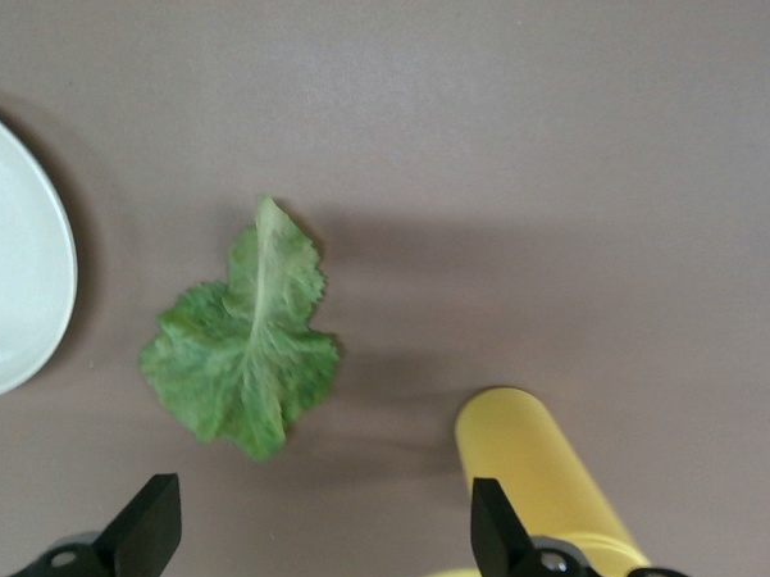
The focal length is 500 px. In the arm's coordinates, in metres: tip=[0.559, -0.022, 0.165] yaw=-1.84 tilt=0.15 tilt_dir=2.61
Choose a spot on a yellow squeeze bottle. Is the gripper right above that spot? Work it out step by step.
Yellow squeeze bottle: pixel (546, 481)
Where the gripper would land: (353, 335)
Gap right in the picture ≈ 0.090 m
Gap up in the picture ≈ -0.029 m
Picture right, in the arm's axes = (cos(yaw), sin(yaw)) = (cos(-1.84), sin(-1.84)) = (-0.266, -0.964)
Picture up, in the arm's axes = (-sin(yaw), cos(yaw)) = (0.964, -0.266)
Move = gap right · picture right + gap up · picture up = 0.090 · (-0.266, -0.964) + (-0.029) · (0.964, -0.266) = (-0.052, -0.079) m
Target = tip + move = (0.559, -0.022) + (-0.052, -0.079) = (0.507, -0.101) m
Length of the move = √((-0.052)² + (-0.079)²) = 0.095 m
Lined up (within 0.02 m)? 0.095 ≥ 0.02, so no
